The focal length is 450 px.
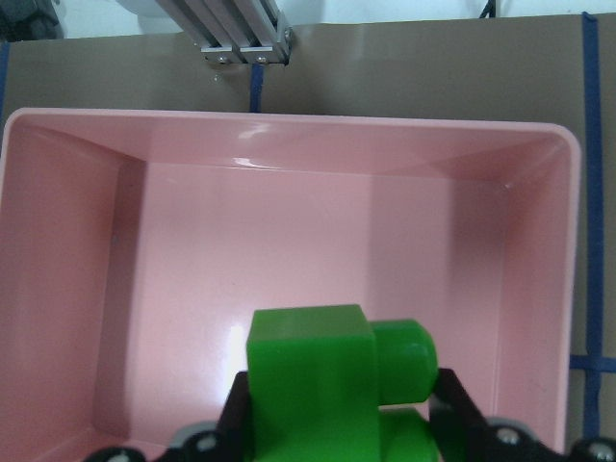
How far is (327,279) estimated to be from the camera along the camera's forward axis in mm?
328

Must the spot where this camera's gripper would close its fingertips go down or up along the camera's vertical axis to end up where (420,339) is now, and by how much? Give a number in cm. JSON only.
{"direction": "up", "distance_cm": 2.3}

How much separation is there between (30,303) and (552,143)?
1.073 feet

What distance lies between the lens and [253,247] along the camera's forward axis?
340mm

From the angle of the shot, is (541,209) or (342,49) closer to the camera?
(541,209)

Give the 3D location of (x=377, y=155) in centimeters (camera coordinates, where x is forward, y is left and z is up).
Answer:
(28.0, -4.2, 4.7)

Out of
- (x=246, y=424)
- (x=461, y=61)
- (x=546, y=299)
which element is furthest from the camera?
(x=461, y=61)

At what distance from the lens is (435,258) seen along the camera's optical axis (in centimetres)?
31.5

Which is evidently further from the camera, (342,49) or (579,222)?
(342,49)

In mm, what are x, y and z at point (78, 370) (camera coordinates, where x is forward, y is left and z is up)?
(346, 180, -108)

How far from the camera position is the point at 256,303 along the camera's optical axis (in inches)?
13.26

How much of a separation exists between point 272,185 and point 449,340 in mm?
169

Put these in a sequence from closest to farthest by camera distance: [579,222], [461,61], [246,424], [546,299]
1. [246,424]
2. [546,299]
3. [579,222]
4. [461,61]

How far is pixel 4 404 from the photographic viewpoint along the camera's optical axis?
0.922 feet

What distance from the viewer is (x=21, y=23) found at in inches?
18.24

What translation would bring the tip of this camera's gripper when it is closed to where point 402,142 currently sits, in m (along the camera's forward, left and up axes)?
(0.092, -0.040, 0.107)

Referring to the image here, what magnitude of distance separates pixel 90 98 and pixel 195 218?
144 millimetres

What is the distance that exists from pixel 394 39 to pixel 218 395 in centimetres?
29.7

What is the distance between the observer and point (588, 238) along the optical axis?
0.978ft

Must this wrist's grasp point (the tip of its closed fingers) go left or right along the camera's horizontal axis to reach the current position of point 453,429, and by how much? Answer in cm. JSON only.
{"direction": "right", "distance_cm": 2.9}

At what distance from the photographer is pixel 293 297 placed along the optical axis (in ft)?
1.088

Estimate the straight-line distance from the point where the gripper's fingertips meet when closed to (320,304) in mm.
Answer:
167

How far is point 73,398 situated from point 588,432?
1.205 feet

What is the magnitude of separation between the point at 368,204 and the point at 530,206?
0.355 ft

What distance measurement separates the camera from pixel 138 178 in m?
0.363

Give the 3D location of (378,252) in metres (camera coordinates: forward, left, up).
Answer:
(0.322, -0.049, -0.016)

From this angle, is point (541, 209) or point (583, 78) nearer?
point (541, 209)
